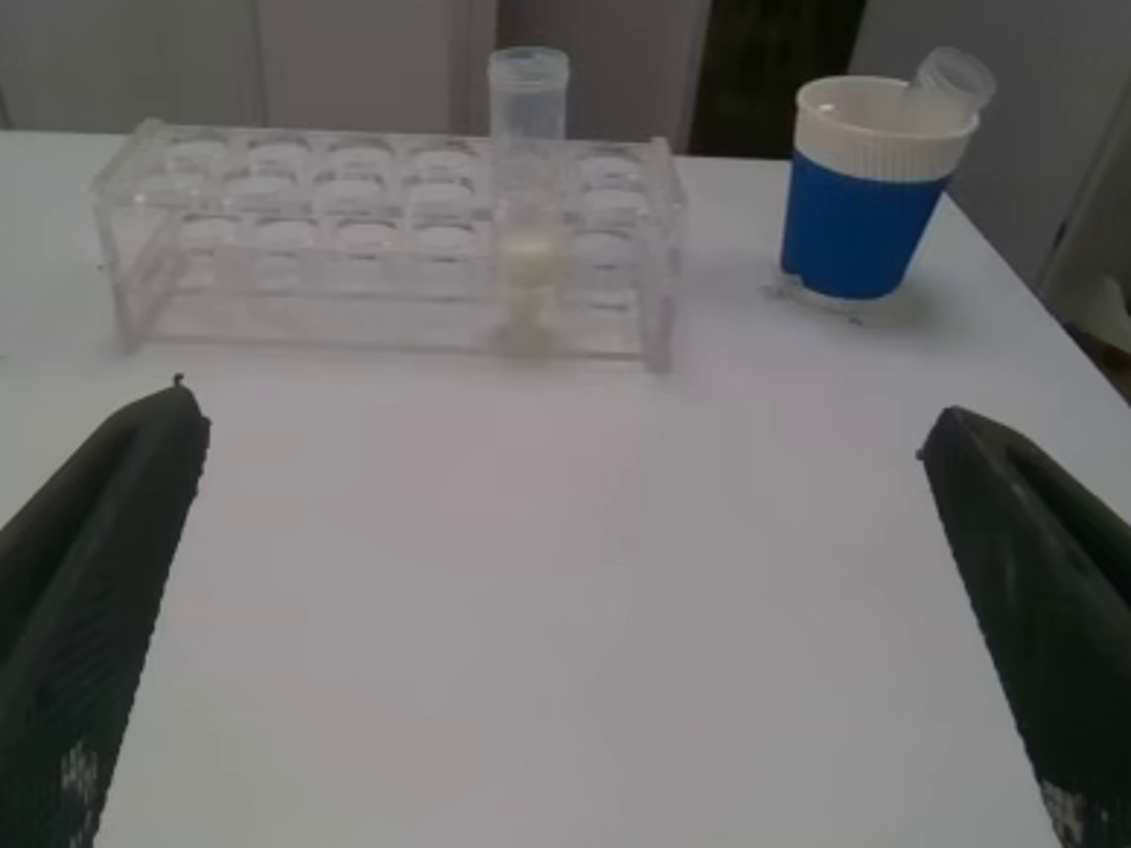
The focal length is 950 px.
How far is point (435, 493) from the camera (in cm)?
34.8
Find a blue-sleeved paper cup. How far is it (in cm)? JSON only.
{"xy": [884, 135], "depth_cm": 39.4}
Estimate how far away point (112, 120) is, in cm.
138.9
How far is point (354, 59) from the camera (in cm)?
117.9
